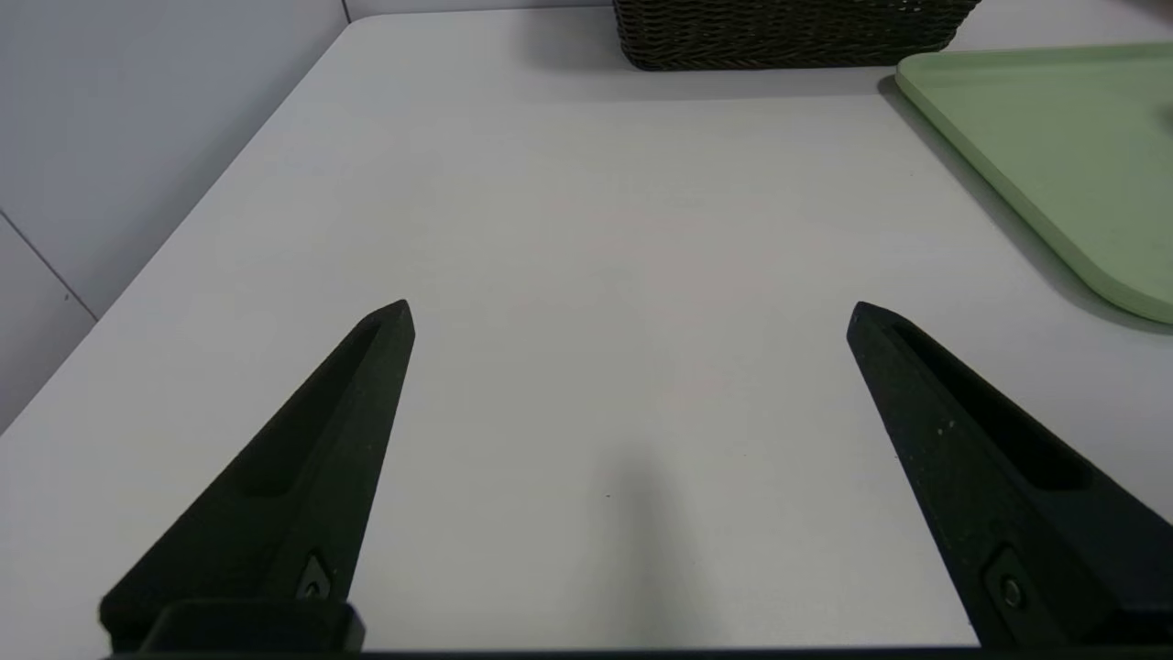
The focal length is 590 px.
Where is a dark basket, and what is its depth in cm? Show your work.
Pixel: (678, 33)
Endpoints: (619, 35), (953, 35)
Size in the image = 953 - 619 = 334 px
True size ≈ 23.7 cm
Distance from the camera = focal length × true size / size in the image = 590 × 23.7 / 334 = 41.9 cm
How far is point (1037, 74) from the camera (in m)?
0.402
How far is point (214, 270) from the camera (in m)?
0.290
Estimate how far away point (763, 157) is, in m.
0.345
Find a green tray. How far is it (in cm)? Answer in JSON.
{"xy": [1052, 115], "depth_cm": 36.4}
